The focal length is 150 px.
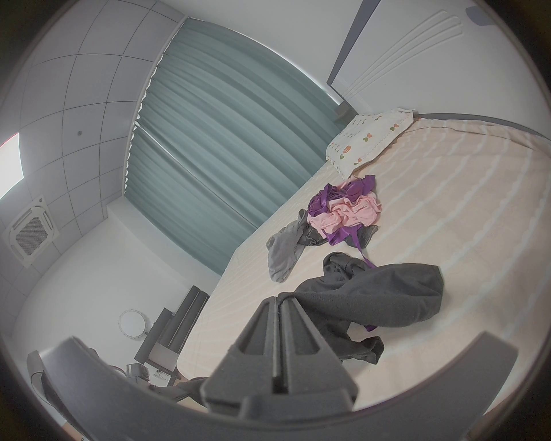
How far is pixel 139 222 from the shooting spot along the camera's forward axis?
2286mm

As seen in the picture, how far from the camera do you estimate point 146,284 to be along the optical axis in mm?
2066

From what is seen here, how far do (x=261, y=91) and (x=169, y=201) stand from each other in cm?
207.7

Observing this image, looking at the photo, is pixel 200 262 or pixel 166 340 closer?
pixel 166 340

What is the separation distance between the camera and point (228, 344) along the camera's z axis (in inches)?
19.80

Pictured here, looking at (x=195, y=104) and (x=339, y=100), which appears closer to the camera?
(x=339, y=100)

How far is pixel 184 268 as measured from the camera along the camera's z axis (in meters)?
2.507

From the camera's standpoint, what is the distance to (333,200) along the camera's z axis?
43.9cm

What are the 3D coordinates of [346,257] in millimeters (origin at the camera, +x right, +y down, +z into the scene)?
(172, 90, 335)

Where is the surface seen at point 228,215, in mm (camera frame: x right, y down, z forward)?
(-656, -82, 2037)

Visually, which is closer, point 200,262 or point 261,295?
point 261,295

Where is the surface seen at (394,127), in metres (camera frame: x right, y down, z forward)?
(0.500, -0.391, 0.453)

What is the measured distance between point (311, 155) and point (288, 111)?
0.506 m

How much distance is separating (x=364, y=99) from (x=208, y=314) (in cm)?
182.1

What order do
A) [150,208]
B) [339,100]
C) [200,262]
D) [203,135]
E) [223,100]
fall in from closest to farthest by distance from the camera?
[339,100] → [223,100] → [203,135] → [150,208] → [200,262]

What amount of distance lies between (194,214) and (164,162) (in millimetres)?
901

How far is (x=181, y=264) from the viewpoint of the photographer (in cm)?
250.1

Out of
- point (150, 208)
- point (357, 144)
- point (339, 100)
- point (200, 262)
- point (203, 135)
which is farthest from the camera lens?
point (200, 262)

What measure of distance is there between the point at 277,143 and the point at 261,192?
1.961 feet

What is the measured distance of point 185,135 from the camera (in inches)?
59.61

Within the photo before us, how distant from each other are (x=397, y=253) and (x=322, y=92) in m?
1.585

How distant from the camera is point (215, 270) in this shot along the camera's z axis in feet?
9.427

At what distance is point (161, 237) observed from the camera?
2.498m
